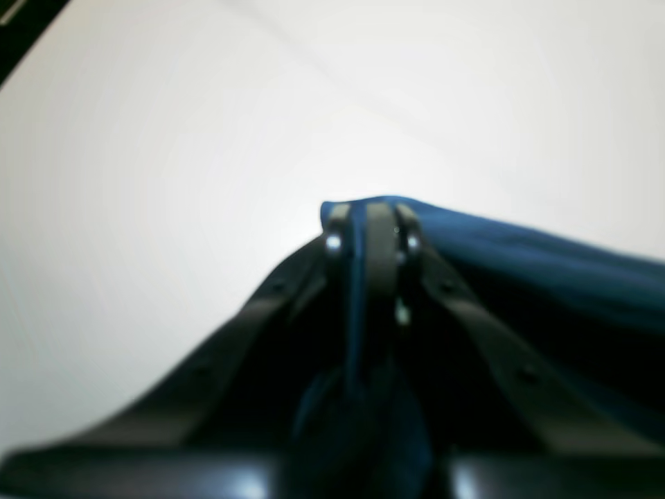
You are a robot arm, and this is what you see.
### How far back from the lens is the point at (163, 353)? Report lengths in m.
About 0.234 m.

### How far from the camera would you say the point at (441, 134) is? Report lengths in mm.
About 311 mm.

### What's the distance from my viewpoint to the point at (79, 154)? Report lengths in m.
About 0.330 m.

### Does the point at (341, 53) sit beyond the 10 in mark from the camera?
Yes.

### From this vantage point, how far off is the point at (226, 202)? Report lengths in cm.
About 29.2 cm.

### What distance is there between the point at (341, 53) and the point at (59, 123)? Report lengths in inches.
About 10.4 in.

